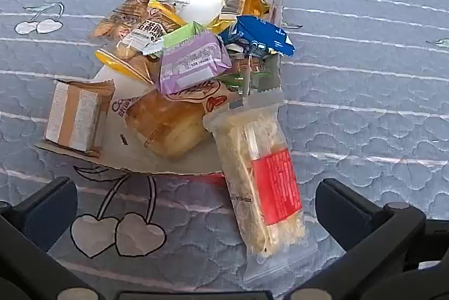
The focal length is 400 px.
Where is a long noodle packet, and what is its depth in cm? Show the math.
Position in the image: (262, 181)
Edges: (227, 186), (292, 164)
Span in pixels = √((292 − 227)² + (186 − 164)²) = 69 px
Actual span ≈ 3.8 cm
Distance = focal length × actual span / span in pixels = 400 × 3.8 / 69 = 22.0 cm
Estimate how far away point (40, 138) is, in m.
0.310
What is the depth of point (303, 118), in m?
0.337
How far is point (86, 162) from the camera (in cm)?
29.2
